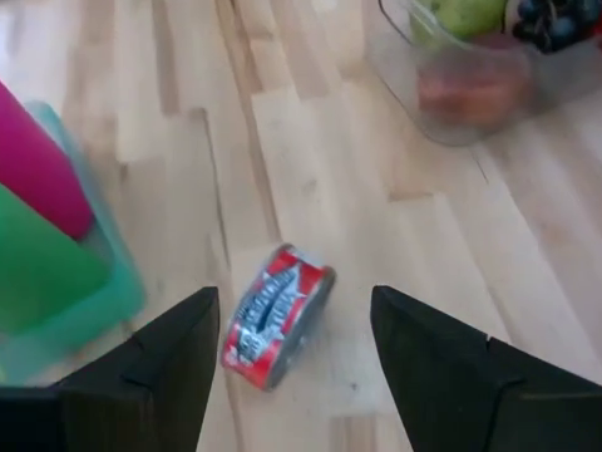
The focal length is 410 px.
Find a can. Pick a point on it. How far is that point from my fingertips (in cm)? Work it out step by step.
Where the fingertips would meet: pixel (298, 301), depth ≈ 11.0 cm
Can: pixel (277, 315), depth ≈ 21.1 cm
Ahead = object depth − fingertip depth = 21.1 − 11.0 = 10.1 cm
Right of the fingertips ≈ -0.1 cm
Down from the fingertips ≈ 2.5 cm
Distance = √(ahead² + right² + down²) = √(10.1² + (-0.1)² + 2.5²) = 10.4 cm
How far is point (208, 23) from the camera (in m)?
0.446
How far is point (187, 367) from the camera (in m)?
0.075
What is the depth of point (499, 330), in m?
0.267
